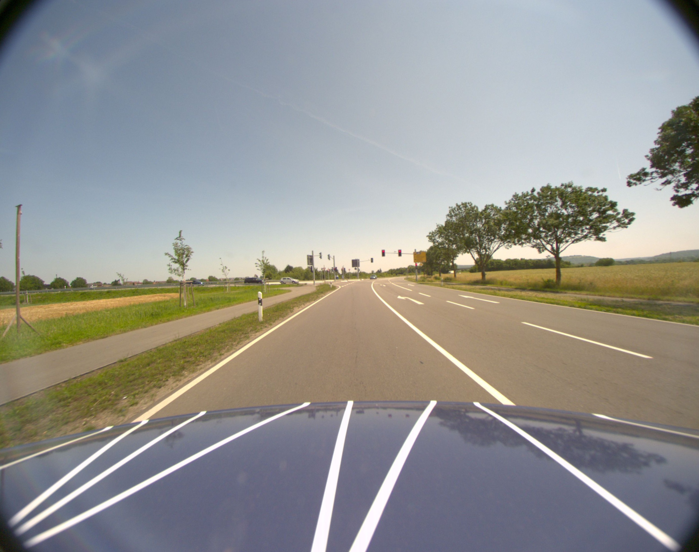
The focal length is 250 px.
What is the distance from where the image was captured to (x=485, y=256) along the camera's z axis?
1484 inches

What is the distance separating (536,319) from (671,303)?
34.9 ft

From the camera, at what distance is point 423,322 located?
8.30m

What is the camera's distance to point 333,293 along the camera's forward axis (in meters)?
22.6

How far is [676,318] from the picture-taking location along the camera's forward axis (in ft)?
25.8

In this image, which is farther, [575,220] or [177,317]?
[575,220]

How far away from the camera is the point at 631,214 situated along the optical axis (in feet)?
59.2

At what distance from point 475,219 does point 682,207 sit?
81.2 ft

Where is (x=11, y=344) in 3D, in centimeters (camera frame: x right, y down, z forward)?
(-989, 193, 716)

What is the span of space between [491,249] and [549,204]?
16.3m

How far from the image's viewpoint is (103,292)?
47876 millimetres

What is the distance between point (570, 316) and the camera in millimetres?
8963

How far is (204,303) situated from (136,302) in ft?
37.8

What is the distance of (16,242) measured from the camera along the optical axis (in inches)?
319

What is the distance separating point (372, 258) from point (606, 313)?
62116 mm

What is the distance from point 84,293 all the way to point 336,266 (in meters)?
49.6

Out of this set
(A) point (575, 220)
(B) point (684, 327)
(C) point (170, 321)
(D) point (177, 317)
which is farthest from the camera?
(A) point (575, 220)

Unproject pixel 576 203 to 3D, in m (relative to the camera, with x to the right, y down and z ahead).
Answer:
(18.04, -5.99, 19.65)

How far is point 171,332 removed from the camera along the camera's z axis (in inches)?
353

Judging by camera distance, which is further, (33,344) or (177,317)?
(177,317)

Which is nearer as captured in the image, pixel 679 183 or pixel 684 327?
pixel 684 327

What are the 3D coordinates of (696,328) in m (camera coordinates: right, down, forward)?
(9.32, 1.33, 6.61)

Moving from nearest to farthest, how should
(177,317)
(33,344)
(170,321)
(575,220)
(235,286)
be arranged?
1. (33,344)
2. (170,321)
3. (177,317)
4. (575,220)
5. (235,286)
